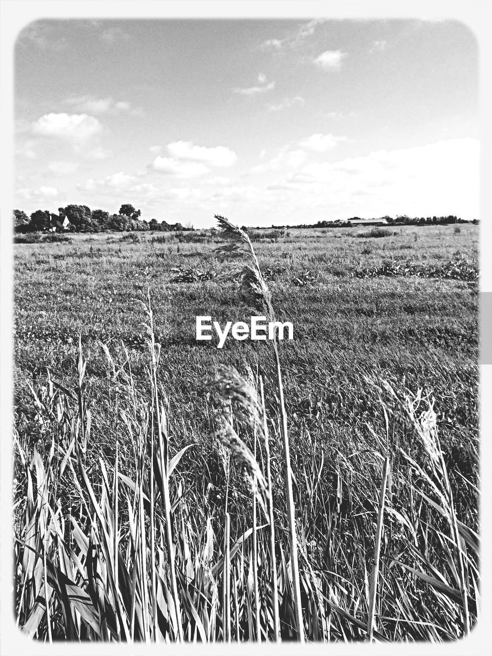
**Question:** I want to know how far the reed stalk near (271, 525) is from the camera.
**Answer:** Looks like 1.31 m.

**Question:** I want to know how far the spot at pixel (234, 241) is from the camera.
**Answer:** Looks like 1.58 m.

